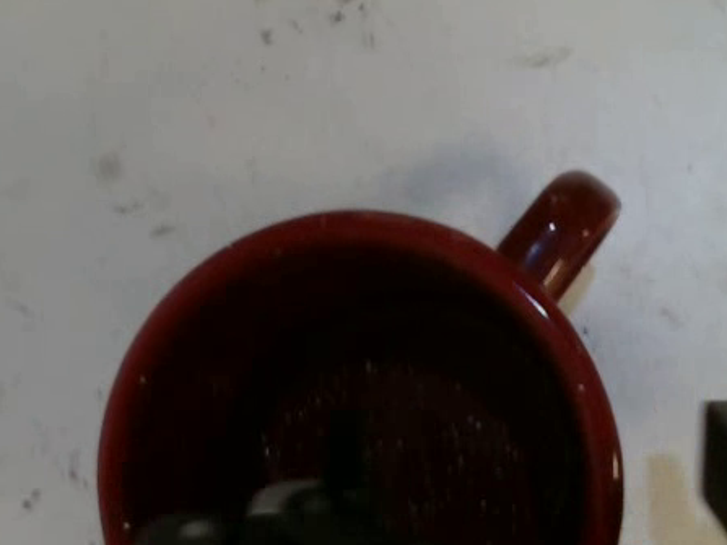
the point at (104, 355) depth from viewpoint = 29 centimeters
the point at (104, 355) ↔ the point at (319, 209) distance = 8 centimeters
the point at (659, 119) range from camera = 26 centimeters
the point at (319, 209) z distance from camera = 28 centimeters
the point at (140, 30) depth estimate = 30 centimeters
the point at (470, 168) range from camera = 27 centimeters
